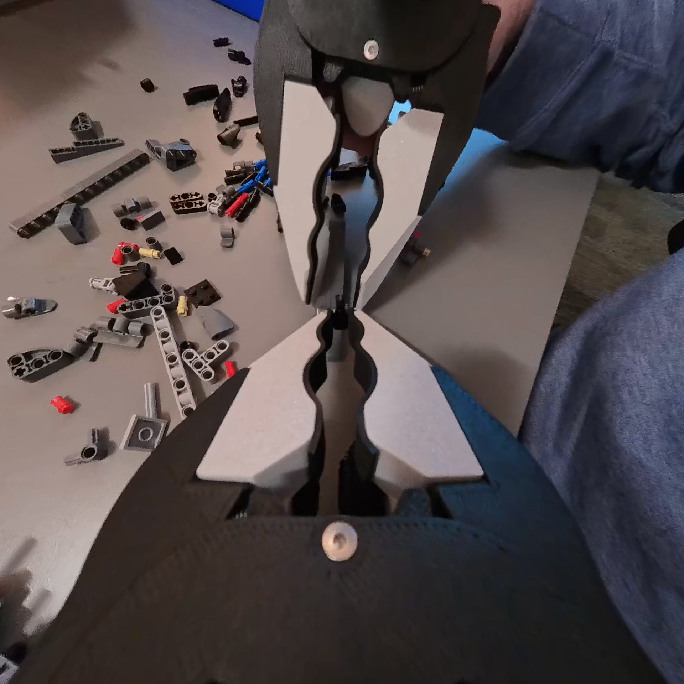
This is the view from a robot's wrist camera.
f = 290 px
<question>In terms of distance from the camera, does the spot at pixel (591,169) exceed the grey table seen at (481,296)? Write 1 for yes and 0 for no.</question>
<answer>1</answer>
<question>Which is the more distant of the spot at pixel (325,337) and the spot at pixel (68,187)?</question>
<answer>The spot at pixel (68,187)</answer>
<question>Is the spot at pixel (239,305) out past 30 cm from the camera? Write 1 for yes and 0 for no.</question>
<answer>0</answer>
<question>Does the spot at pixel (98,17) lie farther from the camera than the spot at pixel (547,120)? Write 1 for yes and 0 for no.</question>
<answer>1</answer>
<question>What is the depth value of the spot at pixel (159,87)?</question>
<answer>26.5 cm</answer>
